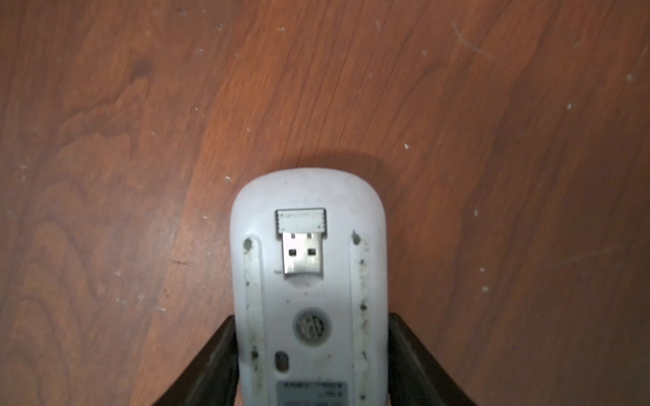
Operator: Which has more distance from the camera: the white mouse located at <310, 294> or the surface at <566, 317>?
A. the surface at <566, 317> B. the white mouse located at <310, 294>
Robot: A. the surface at <566, 317>
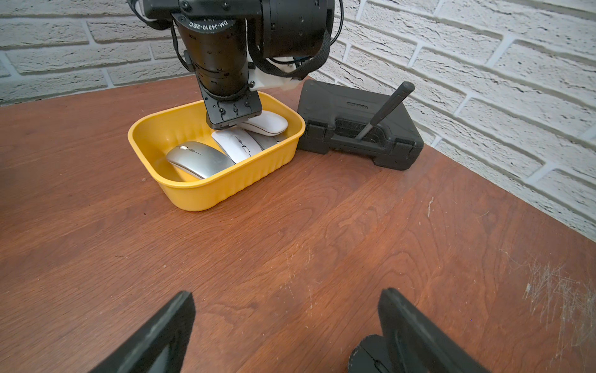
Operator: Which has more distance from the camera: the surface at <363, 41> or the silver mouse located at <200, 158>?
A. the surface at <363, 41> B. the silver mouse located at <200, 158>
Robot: A. the surface at <363, 41>
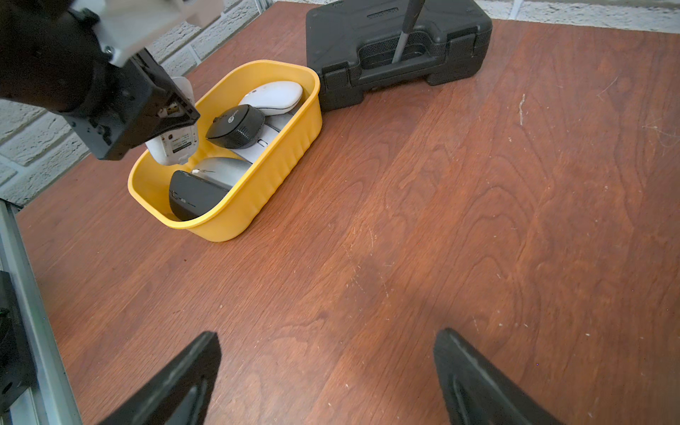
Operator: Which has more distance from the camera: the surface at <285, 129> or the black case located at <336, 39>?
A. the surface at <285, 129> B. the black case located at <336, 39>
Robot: B. the black case located at <336, 39>
